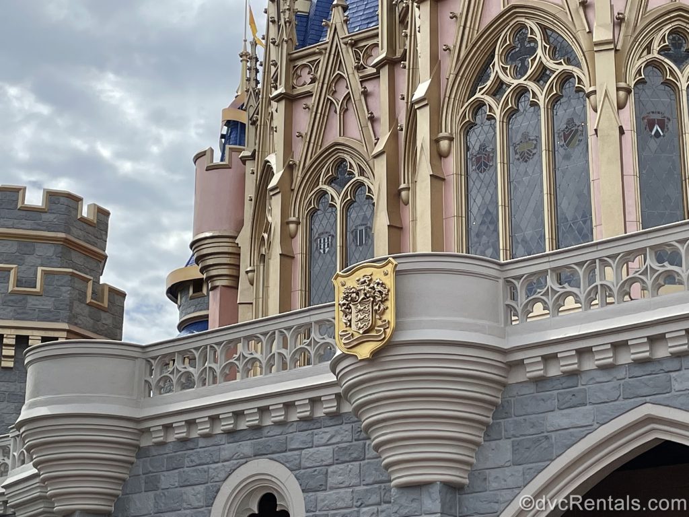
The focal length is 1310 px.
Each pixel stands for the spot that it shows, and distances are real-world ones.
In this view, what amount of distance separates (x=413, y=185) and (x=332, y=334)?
3.94 meters

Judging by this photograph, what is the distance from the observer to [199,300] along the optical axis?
33438mm

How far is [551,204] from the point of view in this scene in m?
16.1

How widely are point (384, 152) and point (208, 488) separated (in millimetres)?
6575

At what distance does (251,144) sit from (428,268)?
35.4ft

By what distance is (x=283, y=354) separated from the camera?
1342 cm

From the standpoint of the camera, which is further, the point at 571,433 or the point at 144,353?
the point at 144,353

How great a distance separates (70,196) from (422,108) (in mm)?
7628

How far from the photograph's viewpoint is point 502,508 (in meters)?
11.5

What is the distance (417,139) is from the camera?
17391 mm

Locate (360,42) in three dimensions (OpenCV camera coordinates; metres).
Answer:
(0.24, -3.34, 20.23)

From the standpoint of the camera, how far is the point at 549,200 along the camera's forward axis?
16.2 m

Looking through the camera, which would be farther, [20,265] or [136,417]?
[20,265]

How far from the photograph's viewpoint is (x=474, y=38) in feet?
56.6

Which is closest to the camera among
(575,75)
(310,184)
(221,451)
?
(221,451)

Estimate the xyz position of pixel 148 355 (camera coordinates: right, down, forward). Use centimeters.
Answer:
(-220, 109, 1462)

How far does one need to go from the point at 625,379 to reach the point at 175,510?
535 cm

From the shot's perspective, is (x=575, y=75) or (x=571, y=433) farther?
(x=575, y=75)

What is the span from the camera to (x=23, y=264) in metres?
21.6

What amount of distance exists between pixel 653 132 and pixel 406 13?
4819mm

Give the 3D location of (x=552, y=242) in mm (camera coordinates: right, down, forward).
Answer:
(2543, -201, 15953)

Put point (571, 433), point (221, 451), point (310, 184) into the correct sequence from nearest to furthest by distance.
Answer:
point (571, 433)
point (221, 451)
point (310, 184)

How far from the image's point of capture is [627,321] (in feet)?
36.1
